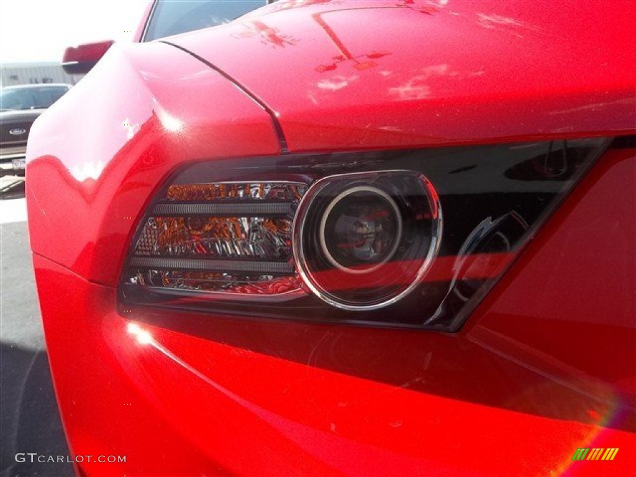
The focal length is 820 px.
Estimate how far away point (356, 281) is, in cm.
79.5
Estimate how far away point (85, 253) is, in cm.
79.4
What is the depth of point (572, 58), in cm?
75.7
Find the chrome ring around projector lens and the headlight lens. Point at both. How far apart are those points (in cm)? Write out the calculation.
Chrome ring around projector lens: at (359, 264), depth ≈ 79.2 cm
Headlight lens: at (348, 230), depth ≈ 78.4 cm
Difference in the image plane ≈ 3.4 cm
Depth difference = 79.2 - 78.4 = 0.8 cm
Total distance = sqrt(difference in the image plane^2 + depth difference^2) = sqrt(3.4^2 + 0.8^2) = 3.5 cm
